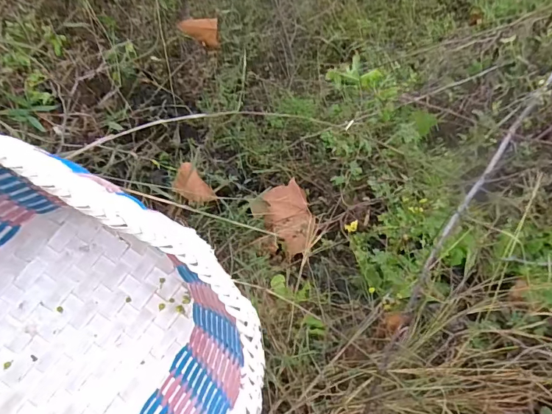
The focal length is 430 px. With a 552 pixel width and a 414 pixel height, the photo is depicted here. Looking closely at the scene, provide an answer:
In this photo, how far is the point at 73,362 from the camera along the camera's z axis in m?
0.36

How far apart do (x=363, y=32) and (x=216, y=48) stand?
2.018 feet

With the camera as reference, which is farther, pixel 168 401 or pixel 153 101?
pixel 153 101

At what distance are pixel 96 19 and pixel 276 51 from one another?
2.354ft

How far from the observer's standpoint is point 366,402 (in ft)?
1.98

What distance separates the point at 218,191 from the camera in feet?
3.61

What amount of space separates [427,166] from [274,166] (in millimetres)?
421

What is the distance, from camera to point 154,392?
345mm

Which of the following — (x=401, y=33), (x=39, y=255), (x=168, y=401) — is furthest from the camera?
(x=401, y=33)

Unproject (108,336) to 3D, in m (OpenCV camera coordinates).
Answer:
(-0.143, 0.110, 0.369)

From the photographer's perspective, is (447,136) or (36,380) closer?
(36,380)

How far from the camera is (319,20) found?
1.63m

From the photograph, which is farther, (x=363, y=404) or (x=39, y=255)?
(x=363, y=404)

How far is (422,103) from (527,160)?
0.53 metres

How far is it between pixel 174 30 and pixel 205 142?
350mm

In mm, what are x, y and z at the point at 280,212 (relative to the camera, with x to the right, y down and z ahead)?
(10, 13, 1045)

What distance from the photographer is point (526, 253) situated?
0.58m

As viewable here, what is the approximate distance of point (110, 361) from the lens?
36.4cm

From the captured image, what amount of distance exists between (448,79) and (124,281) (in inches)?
45.99

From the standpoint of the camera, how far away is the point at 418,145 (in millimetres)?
1025

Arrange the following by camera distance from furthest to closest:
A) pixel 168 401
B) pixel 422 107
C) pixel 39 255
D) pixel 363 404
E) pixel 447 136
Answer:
pixel 422 107 → pixel 447 136 → pixel 363 404 → pixel 39 255 → pixel 168 401

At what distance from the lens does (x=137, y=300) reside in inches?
14.91

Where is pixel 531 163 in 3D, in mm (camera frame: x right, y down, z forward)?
(342, -59, 579)
